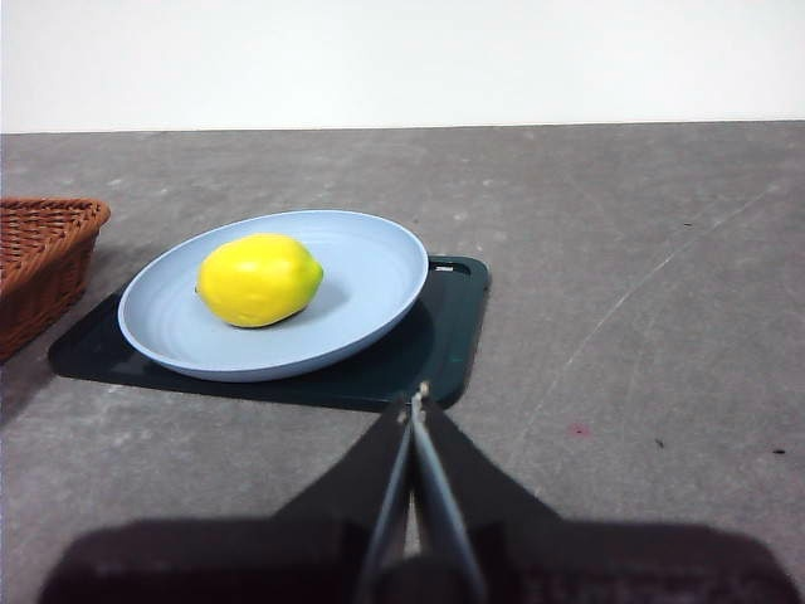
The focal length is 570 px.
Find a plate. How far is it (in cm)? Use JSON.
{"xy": [372, 261], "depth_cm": 41.4}
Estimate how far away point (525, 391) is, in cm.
31.1
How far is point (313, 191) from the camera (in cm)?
58.1
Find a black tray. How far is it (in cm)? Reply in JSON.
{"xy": [432, 345], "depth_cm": 34.4}
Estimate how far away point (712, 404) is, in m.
0.29
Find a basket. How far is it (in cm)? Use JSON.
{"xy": [54, 263], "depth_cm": 37.4}
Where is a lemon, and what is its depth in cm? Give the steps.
Pixel: (260, 277)
Edges: (206, 305), (310, 253)
Size in pixels = √((310 − 206)² + (305 − 253)²) = 116 px
Actual size ≈ 7.0 cm
Distance from the camera = focal length × actual size ÷ size in pixels = 570 × 7.0 ÷ 116 = 34.4 cm
